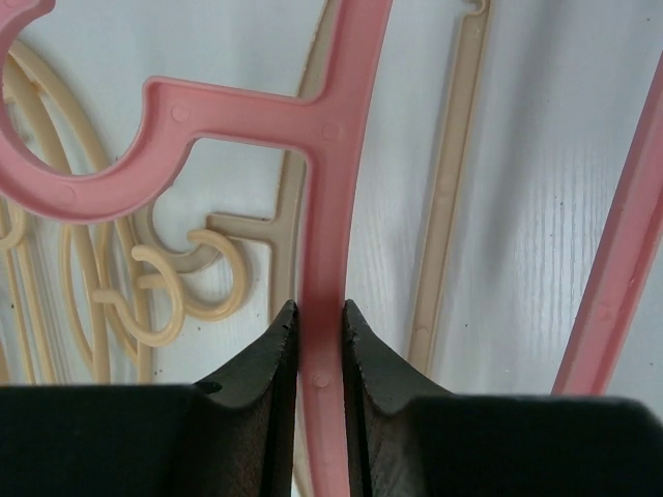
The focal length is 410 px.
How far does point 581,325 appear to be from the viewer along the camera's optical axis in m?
0.216

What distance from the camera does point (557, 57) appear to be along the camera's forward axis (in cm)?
20.8

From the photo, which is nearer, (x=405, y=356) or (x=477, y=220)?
(x=477, y=220)

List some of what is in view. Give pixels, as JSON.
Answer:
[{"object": "beige hanger", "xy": [451, 187]}, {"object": "pink hanger", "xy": [337, 135]}]

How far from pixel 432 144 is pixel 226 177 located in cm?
13.6

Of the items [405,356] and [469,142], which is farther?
[405,356]

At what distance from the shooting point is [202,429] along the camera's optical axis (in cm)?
3.7

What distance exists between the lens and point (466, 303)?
0.787ft

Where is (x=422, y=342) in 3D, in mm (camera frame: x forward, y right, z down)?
(249, 56, 56)

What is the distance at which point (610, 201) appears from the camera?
8.30 inches

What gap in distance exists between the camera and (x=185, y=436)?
1.30 inches

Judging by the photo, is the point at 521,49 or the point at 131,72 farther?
the point at 131,72

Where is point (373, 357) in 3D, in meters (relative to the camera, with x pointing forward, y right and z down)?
(0.093, 0.010, 0.024)

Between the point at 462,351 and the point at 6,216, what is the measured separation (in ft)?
1.184

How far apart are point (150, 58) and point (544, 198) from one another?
0.268 meters

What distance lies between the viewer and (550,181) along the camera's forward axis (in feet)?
0.713

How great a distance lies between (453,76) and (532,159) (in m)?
0.063

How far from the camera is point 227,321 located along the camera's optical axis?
11.44 inches
